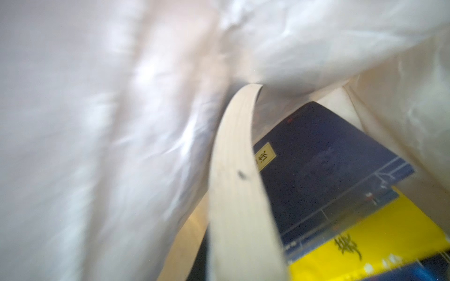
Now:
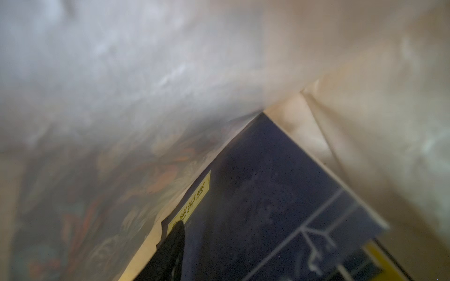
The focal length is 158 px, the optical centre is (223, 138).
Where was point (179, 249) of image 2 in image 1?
on the gripper
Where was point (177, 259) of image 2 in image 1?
on the gripper
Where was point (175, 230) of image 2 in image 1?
on the gripper
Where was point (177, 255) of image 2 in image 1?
on the gripper
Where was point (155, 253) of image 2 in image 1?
on the gripper
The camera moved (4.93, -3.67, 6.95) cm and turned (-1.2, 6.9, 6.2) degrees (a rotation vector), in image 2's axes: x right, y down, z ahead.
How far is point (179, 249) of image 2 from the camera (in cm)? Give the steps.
In image 1: it moves with the camera, so can't triangulate
Estimated depth ≈ 7.8 cm
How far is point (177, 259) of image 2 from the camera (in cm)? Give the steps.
In image 1: it moves with the camera, so can't triangulate
Estimated depth ≈ 7.6 cm
